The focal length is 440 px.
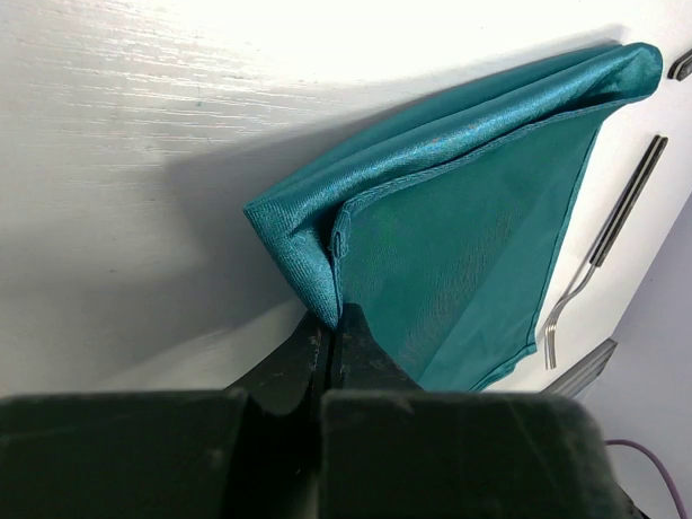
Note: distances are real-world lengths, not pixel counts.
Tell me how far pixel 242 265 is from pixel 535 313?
0.266 m

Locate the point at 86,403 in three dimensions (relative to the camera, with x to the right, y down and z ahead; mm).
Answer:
(-20, 11, 33)

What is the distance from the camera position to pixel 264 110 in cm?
11.6

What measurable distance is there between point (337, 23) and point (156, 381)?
117 mm

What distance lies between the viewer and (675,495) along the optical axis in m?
0.670

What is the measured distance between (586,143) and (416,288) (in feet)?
0.483

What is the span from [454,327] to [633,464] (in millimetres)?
688

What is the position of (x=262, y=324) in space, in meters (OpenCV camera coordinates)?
(-0.029, 0.023, 0.154)

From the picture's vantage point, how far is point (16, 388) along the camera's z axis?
108 mm

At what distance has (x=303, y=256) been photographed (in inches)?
5.04

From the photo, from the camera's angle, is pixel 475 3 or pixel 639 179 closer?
pixel 475 3

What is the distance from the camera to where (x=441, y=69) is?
6.02 inches

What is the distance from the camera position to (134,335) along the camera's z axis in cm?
12.3

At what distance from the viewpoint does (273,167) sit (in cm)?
12.7

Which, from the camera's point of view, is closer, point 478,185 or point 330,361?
point 330,361

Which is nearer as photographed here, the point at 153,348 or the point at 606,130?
the point at 153,348

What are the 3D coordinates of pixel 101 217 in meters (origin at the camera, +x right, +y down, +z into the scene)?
(-0.056, -0.010, 0.102)

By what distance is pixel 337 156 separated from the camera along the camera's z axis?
0.134m

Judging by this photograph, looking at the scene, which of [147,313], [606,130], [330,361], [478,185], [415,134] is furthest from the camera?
[606,130]

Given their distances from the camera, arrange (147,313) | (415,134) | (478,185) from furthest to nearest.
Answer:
1. (478,185)
2. (415,134)
3. (147,313)

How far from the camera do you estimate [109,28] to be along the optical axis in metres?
0.087

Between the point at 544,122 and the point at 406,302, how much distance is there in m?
0.104
